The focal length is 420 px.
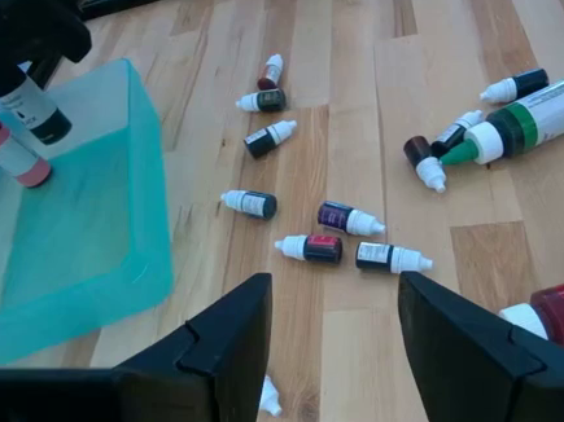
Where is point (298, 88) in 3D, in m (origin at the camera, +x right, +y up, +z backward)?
(0.017, 0.121, -0.417)

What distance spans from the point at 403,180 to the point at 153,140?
0.24 metres

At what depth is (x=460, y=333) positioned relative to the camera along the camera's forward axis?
0.07m

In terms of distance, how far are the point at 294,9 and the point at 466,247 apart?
0.37 meters

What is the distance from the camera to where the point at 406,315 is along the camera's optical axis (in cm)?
9.7

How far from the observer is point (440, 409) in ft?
0.26

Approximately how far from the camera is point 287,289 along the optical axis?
296mm

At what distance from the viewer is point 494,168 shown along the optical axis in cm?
29.8

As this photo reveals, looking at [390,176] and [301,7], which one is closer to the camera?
[390,176]

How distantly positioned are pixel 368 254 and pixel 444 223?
2.39 inches

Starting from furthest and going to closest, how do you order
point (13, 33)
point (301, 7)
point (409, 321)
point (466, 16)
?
point (301, 7) → point (466, 16) → point (13, 33) → point (409, 321)

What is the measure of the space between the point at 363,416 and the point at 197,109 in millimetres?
338

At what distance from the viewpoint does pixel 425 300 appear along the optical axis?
0.281 feet

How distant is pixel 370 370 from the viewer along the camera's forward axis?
0.25 metres

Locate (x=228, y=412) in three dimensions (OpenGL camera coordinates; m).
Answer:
(-0.008, -0.032, -0.066)

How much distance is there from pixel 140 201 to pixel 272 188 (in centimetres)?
10.5

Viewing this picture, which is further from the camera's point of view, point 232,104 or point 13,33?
point 232,104

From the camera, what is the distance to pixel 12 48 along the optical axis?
0.35 metres

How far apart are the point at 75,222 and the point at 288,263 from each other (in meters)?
0.22

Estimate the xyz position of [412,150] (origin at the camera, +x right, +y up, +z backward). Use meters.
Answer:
(0.098, 0.045, -0.311)

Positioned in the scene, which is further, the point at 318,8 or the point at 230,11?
the point at 230,11

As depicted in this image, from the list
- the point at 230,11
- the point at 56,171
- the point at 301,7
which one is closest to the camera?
the point at 56,171

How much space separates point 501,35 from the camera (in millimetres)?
373
